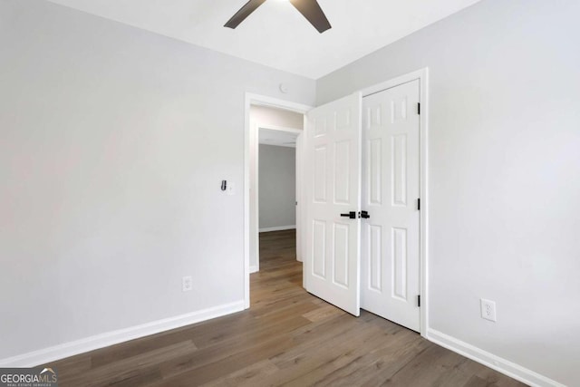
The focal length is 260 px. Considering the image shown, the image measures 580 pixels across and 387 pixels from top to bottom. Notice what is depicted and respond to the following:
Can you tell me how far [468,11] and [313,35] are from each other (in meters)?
1.17

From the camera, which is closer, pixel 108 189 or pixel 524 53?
pixel 524 53

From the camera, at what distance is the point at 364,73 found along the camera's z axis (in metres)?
2.60

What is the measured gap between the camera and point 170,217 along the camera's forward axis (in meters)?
2.29

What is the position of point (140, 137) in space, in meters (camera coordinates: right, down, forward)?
(-1.26, -0.48, 2.17)

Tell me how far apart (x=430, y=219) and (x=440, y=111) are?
87cm

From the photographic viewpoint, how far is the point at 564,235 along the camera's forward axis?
1500 millimetres

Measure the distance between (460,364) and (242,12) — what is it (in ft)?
9.10

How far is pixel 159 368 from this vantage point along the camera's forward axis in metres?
1.77

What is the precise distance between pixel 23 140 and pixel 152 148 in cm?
80

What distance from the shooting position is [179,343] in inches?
81.2

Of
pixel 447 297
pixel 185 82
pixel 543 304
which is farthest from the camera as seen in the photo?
pixel 185 82

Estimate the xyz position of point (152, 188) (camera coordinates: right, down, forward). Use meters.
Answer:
(-1.19, -0.05, 2.21)

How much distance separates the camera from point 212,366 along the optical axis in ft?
5.85

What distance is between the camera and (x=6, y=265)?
1.73 m

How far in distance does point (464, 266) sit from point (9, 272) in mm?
3209

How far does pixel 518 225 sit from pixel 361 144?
1.34 m

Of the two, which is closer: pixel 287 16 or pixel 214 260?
pixel 287 16

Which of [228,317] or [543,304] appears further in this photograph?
[228,317]

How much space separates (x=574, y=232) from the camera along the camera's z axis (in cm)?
147

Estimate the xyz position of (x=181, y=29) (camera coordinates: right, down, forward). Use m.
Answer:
(-0.92, -1.39, 2.18)

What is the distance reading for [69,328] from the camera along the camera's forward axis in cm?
191

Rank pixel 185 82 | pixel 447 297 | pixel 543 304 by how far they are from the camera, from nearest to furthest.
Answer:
pixel 543 304, pixel 447 297, pixel 185 82
